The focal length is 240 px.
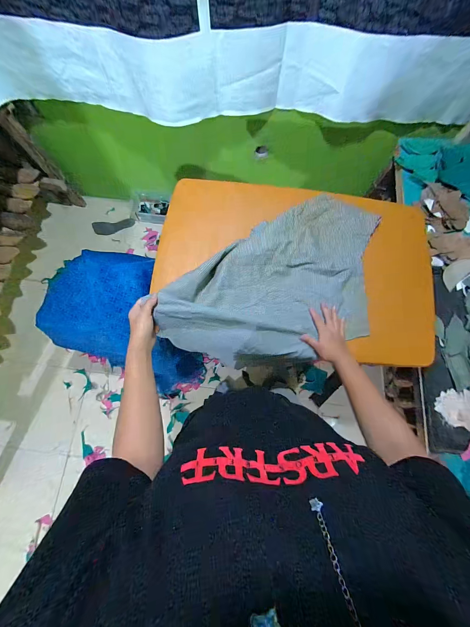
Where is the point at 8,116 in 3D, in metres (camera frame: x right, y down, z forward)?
(-0.947, -0.822, 1.009)

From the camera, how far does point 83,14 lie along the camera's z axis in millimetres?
642

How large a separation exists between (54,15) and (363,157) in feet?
3.780

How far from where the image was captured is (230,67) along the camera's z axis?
30.77 inches

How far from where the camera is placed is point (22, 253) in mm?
1302

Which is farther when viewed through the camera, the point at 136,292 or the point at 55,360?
the point at 55,360

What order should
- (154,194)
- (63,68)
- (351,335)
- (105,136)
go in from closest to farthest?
(351,335), (63,68), (105,136), (154,194)

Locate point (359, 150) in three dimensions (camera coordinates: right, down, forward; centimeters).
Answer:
(55.4, -72.6, 107.7)

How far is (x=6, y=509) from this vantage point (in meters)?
1.138

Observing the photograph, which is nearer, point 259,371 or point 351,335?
point 351,335

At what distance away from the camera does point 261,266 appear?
2.045 feet

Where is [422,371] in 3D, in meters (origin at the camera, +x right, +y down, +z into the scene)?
(0.537, 0.165, 0.693)

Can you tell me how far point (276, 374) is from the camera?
1.258 meters

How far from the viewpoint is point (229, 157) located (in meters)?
1.383

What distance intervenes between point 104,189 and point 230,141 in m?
0.756

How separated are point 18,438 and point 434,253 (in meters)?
1.927

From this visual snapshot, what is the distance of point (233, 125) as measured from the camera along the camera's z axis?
1270 mm

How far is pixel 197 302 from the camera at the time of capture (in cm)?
56.9

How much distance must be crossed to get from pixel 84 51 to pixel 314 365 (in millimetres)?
1463

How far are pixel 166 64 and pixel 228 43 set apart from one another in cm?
20.0

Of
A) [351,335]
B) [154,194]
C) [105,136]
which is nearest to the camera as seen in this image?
[351,335]

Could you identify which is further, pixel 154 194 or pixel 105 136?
pixel 154 194

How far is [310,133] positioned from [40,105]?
1.212 m
